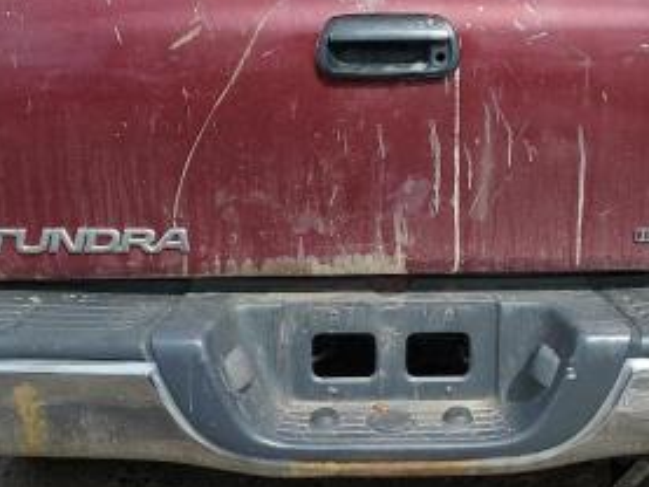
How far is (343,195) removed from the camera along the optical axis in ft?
6.54

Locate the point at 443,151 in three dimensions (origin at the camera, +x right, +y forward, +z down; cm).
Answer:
(22, 195, -17)

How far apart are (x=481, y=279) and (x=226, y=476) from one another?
1430mm

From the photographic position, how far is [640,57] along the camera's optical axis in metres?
1.89

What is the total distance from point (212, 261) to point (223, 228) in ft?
0.24

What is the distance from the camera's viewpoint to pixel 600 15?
189cm

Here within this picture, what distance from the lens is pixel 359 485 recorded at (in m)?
3.10

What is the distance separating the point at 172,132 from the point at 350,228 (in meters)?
0.38

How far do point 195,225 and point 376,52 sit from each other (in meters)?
0.48

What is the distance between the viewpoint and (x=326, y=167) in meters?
1.98

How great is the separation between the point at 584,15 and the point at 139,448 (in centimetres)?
114

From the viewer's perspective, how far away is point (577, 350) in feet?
6.18

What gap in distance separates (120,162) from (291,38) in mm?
394

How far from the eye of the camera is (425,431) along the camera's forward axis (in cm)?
196

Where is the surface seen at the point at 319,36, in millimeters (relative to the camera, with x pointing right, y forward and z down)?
(-8, 1909, -378)

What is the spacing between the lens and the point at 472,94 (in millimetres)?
1916

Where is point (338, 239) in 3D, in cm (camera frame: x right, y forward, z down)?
(3, 202, -1)

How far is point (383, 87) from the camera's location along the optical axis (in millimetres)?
1923
